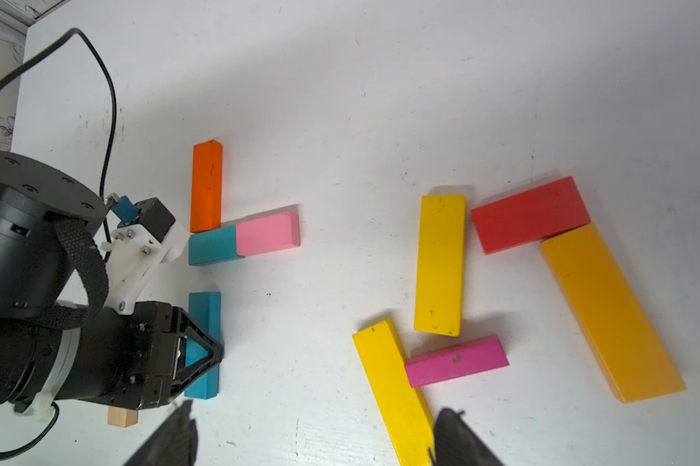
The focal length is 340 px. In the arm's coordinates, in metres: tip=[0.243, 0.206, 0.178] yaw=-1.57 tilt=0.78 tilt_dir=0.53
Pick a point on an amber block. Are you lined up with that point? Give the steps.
Amber block: pixel (610, 312)
Going straight down, the gripper lands at: (413, 355)
Error right in the image ≈ 0.109 m
Error up in the image ≈ 0.029 m
Image right, in the arm's axes = (cos(yaw), sin(yaw)) = (cos(-1.57), sin(-1.57)) = (0.001, -1.000)
Image up, in the arm's axes = (-sin(yaw), cos(yaw)) = (1.000, 0.001)
Move = error right × image right + error up × image up = 0.109 × (0.001, -1.000) + 0.029 × (1.000, 0.001) = (0.029, -0.109) m
Goal = tip + move = (0.243, 0.206) + (0.029, -0.109) = (0.272, 0.097) m
Distance to move = √(0.029² + (-0.109)²) = 0.113 m
Lined up (within 0.02 m)? 0.113 ≥ 0.02, so no
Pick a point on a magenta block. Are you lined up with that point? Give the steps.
Magenta block: pixel (456, 359)
Going straight down, the gripper lands at: (413, 355)
Error right in the image ≈ 0.027 m
Error up in the image ≈ 0.001 m
Image right, in the arm's axes = (cos(yaw), sin(yaw)) = (cos(-1.57), sin(-1.57)) = (0.001, -1.000)
Image up, in the arm's axes = (-sin(yaw), cos(yaw)) = (1.000, 0.001)
Move = error right × image right + error up × image up = 0.027 × (0.001, -1.000) + 0.001 × (1.000, 0.001) = (0.001, -0.027) m
Goal = tip + move = (0.243, 0.206) + (0.001, -0.027) = (0.244, 0.179) m
Distance to move = √(0.001² + (-0.027)²) = 0.027 m
Lined up (within 0.02 m)? 0.027 ≥ 0.02, so no
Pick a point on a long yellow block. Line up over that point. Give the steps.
Long yellow block: pixel (393, 393)
Going straight down, the gripper lands at: (413, 355)
Error right in the image ≈ -0.015 m
Error up in the image ≈ -0.025 m
Image right, in the arm's axes = (cos(yaw), sin(yaw)) = (cos(-1.57), sin(-1.57)) = (0.001, -1.000)
Image up, in the arm's axes = (-sin(yaw), cos(yaw)) = (1.000, 0.001)
Move = error right × image right + error up × image up = -0.015 × (0.001, -1.000) + (-0.025) × (1.000, 0.001) = (-0.025, 0.015) m
Goal = tip + move = (0.243, 0.206) + (-0.025, 0.015) = (0.218, 0.221) m
Distance to move = √((-0.025)² + 0.015²) = 0.029 m
Lined up before moving (within 0.02 m)? 0.029 ≥ 0.02, so no
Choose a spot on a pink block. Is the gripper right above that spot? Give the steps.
Pink block: pixel (268, 233)
Going straight down, the gripper lands at: (413, 355)
Error right in the image ≈ -0.118 m
Error up in the image ≈ 0.088 m
Image right, in the arm's axes = (cos(yaw), sin(yaw)) = (cos(-1.57), sin(-1.57)) = (0.001, -1.000)
Image up, in the arm's axes = (-sin(yaw), cos(yaw)) = (1.000, 0.001)
Move = error right × image right + error up × image up = -0.118 × (0.001, -1.000) + 0.088 × (1.000, 0.001) = (0.088, 0.118) m
Goal = tip + move = (0.243, 0.206) + (0.088, 0.118) = (0.331, 0.324) m
Distance to move = √(0.088² + 0.118²) = 0.147 m
Lined up (within 0.02 m)? 0.147 ≥ 0.02, so no
